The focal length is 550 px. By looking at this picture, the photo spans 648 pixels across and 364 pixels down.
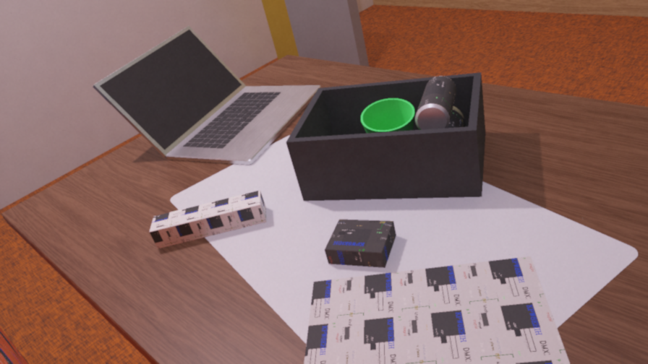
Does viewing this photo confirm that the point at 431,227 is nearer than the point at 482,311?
No

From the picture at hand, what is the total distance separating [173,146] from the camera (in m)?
1.229

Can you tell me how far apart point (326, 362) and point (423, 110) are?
0.404 m

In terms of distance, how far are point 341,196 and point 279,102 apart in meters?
0.453

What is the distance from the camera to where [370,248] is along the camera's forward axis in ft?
2.527

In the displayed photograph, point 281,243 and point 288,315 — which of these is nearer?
point 288,315

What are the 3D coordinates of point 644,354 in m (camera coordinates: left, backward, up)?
(-0.336, -0.577, -0.182)

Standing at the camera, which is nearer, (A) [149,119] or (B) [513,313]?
(B) [513,313]

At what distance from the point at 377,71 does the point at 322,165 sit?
21.19 inches

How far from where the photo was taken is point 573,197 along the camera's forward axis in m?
0.809

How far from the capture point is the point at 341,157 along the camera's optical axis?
884 mm

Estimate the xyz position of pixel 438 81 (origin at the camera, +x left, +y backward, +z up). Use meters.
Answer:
(-0.192, -0.920, 0.169)

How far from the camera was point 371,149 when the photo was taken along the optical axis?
86.0 cm

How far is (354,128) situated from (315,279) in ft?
1.247

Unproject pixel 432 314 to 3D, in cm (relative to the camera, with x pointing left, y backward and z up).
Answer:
(-13.5, -68.4, -16.5)

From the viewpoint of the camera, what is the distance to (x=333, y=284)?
769mm

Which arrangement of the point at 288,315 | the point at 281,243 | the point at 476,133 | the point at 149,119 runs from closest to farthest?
the point at 288,315 → the point at 476,133 → the point at 281,243 → the point at 149,119

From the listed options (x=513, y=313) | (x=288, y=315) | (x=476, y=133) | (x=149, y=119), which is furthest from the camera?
(x=149, y=119)

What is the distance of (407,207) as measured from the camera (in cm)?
87.7

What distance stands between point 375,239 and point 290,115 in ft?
1.725

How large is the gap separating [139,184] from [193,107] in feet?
0.833

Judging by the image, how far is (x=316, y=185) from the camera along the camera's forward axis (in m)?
0.931

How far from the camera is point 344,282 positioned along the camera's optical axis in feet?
2.517
